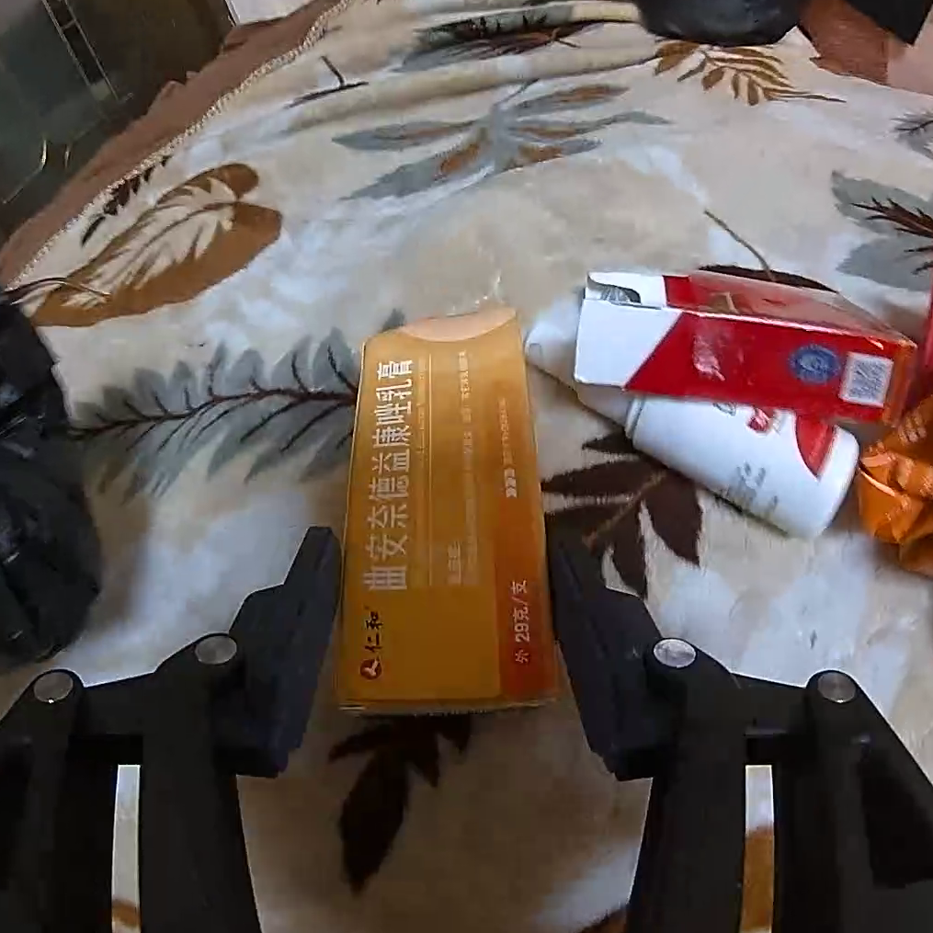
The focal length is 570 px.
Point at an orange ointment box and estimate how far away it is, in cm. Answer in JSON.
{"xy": [439, 497], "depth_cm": 12.6}
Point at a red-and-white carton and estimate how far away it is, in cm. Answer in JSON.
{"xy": [753, 355], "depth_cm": 11.6}
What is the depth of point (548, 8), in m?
0.35
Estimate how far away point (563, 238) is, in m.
0.18
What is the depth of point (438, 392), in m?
0.14
